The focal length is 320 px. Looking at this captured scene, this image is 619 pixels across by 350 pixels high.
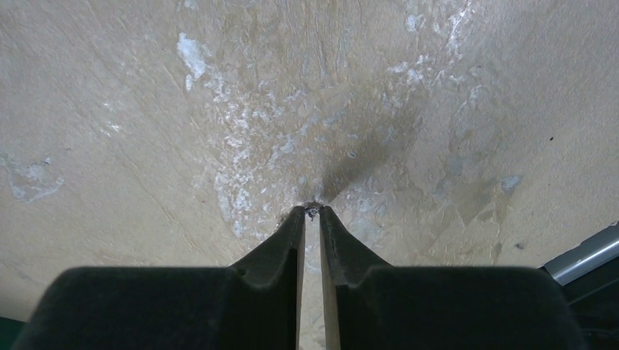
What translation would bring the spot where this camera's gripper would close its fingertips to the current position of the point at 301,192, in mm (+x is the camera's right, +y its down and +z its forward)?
(-5, -9, 5)

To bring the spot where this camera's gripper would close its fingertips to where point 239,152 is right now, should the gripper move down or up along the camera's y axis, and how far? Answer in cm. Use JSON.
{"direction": "up", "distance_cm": 2.8}

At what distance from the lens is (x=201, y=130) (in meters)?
0.139

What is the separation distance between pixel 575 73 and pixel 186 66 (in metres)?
0.152

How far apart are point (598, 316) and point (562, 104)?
0.435 feet

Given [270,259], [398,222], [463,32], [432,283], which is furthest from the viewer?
[398,222]

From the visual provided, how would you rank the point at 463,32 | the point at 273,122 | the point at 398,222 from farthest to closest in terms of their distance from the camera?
1. the point at 398,222
2. the point at 273,122
3. the point at 463,32

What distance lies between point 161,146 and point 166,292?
127 mm

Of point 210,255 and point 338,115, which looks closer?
point 338,115

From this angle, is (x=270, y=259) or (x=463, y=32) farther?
(x=463, y=32)

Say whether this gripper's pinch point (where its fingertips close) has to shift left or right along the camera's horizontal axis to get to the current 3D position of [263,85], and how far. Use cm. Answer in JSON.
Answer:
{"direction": "left", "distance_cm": 1.9}

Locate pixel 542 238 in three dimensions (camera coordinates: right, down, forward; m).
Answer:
(0.120, 0.031, 0.165)

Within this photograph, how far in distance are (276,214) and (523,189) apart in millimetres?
120

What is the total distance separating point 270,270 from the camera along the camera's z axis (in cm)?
7.6

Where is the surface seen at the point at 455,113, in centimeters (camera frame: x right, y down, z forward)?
(5.8, -2.8, 13.1)

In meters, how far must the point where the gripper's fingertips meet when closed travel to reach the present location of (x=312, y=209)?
0.010

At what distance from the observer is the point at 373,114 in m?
0.133

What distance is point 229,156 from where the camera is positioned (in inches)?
5.74

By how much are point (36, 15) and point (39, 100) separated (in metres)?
0.036

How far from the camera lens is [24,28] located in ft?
0.394

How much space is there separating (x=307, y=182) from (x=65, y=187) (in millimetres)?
123

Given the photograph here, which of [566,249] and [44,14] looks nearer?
[44,14]

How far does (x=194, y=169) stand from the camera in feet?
0.492

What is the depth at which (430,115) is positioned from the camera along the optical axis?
0.433 ft

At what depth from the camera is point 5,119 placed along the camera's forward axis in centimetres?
14.0

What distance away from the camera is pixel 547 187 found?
148mm

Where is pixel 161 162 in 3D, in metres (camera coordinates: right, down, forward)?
(-0.072, -0.009, 0.149)
